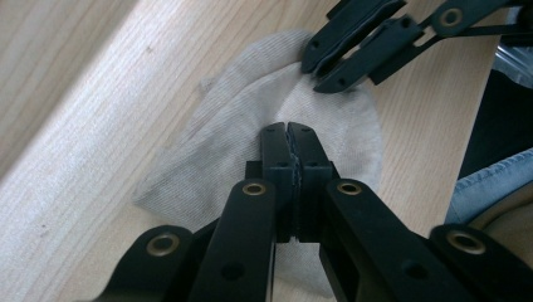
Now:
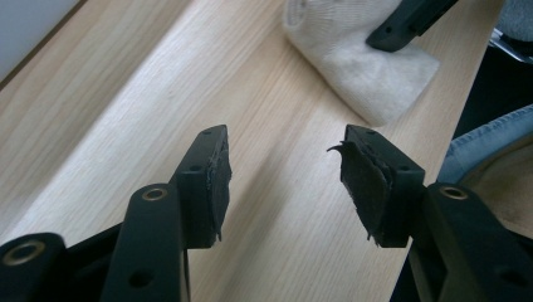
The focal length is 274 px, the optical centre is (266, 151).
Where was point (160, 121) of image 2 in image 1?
[27, 274]
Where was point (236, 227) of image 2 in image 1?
out of view
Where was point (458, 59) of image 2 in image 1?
[456, 123]
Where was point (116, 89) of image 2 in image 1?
out of view
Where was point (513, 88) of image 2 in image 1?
[516, 121]
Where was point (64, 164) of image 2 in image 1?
out of view
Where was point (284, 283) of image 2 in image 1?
out of view
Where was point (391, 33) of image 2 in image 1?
moved
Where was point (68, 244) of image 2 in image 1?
out of view
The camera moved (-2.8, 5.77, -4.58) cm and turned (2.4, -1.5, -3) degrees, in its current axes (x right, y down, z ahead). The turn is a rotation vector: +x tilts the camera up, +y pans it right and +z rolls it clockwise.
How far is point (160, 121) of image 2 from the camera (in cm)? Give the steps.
Match in image 1: (27, 274)
Lens distortion: small
Without the rotation = (27, 274) rotated by (-2.4, 1.5, 3) degrees = (29, 273)
Parallax in y = 273 - 121 = 152 px
Pixels from centre = 273 - 151 = 122 px
Depth = (focal length * move down - pixels from centre * move ahead) / parallax = (274 * 5.77 - 122 * (-4.58)) / 152 = (1580.98 - (-558.76)) / 152 = 2139.74 / 152 = 14.1 cm
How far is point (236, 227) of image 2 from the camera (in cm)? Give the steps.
Match in image 1: out of view, so can't triangulate
Depth: about 13.6 cm
